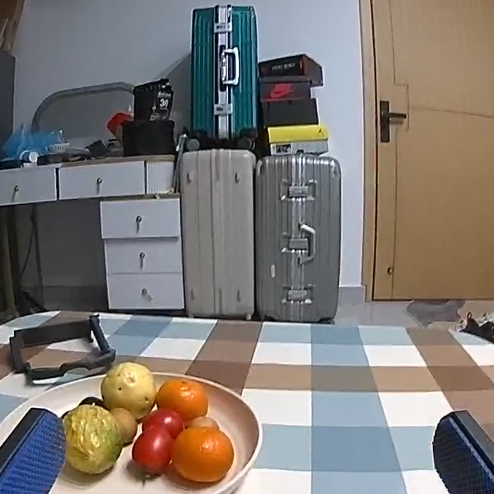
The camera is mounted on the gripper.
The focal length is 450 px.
<question>Tell me the distance from the viewpoint to the orange seen at <202, 450>. (in inches)</question>
<answer>11.3</answer>
<question>Tell me the distance from the viewpoint to the red tomato seen at <154, 447>. (in inches)</question>
<answer>11.7</answer>
<question>Hey, how wide's the orange seen at <202, 450>? (in inches)</question>
<answer>1.7</answer>
